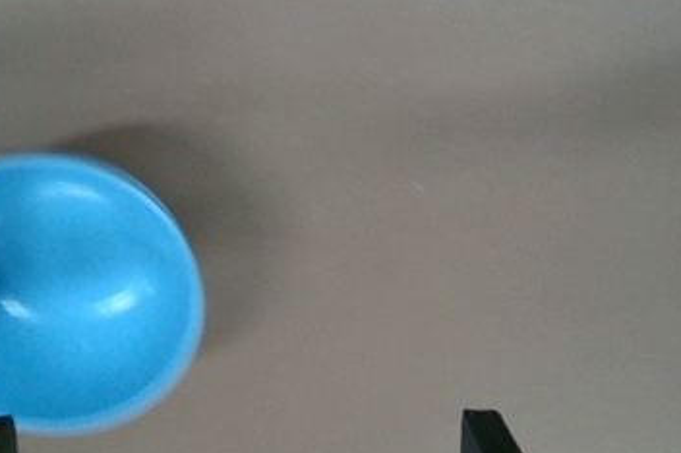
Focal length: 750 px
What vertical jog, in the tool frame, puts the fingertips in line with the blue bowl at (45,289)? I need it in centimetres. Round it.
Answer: 3 cm down.
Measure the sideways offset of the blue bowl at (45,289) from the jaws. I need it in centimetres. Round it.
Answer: 11 cm to the left.
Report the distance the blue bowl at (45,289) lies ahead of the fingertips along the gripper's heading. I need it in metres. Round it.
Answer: 0.20 m.
